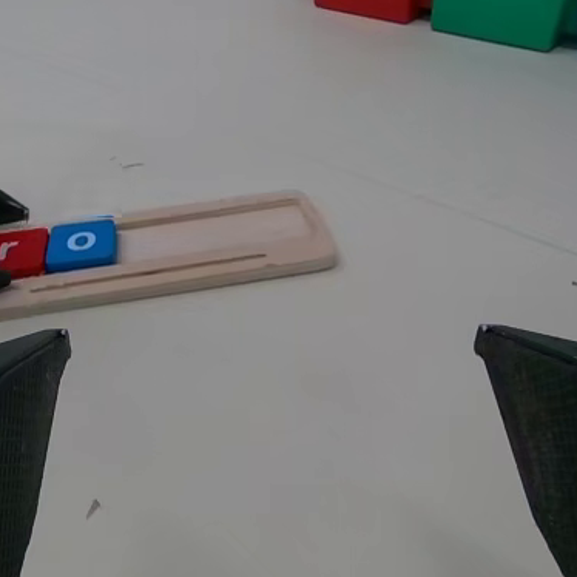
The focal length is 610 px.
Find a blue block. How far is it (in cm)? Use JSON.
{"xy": [82, 244], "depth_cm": 29.0}
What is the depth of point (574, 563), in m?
0.076
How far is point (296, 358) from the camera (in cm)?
23.9
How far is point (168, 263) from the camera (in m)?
0.281
